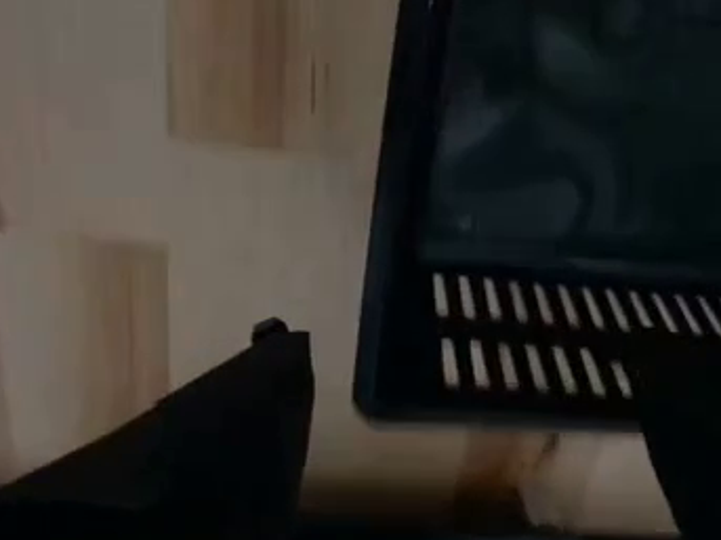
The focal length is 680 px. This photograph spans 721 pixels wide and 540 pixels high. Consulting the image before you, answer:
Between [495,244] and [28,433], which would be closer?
[495,244]

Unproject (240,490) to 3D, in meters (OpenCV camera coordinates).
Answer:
(-0.013, 0.024, 0.076)

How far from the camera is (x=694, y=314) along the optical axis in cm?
17.5

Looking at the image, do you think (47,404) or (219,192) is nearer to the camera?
(219,192)

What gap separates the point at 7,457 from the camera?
8.30 inches

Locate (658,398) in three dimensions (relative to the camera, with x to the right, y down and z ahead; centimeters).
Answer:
(4.3, 1.8, 9.5)

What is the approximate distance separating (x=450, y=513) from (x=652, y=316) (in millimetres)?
100

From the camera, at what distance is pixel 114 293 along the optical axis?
18.7 centimetres

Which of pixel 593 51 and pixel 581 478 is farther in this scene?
pixel 581 478

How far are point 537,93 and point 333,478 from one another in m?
0.133

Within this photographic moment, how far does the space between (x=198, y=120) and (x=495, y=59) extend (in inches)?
2.85

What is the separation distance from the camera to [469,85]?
0.528 ft

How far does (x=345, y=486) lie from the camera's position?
0.725ft

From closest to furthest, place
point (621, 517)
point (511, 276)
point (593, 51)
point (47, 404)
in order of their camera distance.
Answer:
point (593, 51), point (511, 276), point (47, 404), point (621, 517)

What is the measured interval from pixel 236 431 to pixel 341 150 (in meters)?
0.108

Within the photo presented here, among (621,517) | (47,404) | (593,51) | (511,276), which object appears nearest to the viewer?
(593,51)

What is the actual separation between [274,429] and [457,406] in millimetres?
60

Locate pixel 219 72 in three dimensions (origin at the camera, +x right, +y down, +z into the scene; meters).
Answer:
(-0.033, -0.046, 0.161)

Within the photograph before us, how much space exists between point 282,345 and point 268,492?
2.0 centimetres

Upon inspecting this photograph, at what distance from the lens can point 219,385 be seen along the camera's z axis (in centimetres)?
8.3

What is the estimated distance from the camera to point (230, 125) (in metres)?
0.167

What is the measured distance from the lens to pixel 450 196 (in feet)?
0.568

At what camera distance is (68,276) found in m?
0.185
